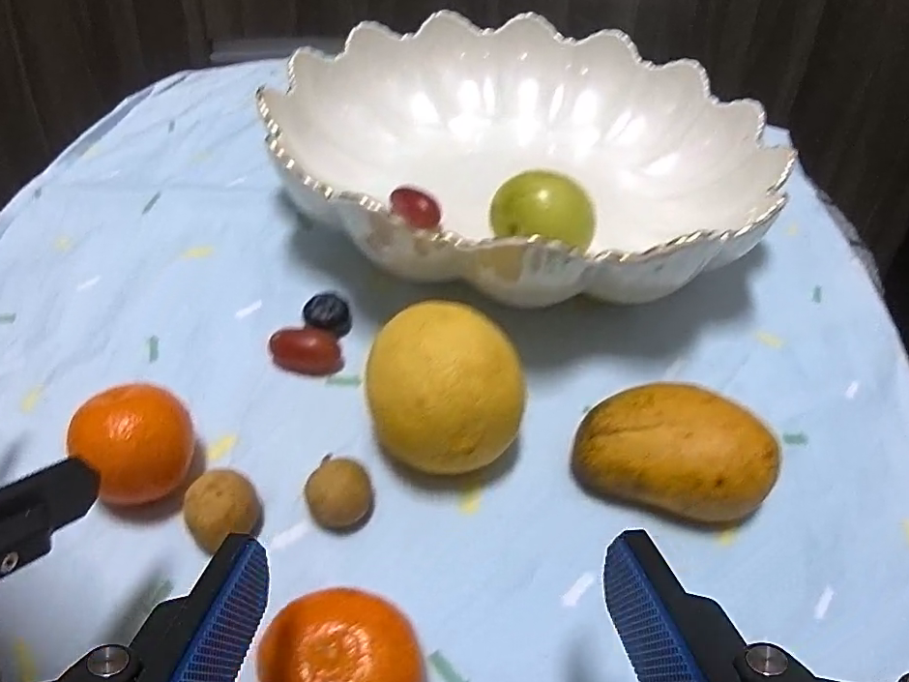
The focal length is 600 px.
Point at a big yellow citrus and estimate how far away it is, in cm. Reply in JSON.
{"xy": [447, 386], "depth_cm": 18.0}
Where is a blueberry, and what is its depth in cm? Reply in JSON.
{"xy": [328, 313], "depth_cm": 25.0}
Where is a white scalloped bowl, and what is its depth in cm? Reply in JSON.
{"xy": [669, 142], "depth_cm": 33.8}
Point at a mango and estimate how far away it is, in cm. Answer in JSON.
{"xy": [679, 452], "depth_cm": 18.4}
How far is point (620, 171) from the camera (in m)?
0.35
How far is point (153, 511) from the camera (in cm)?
19.3
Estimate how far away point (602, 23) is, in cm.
57.6
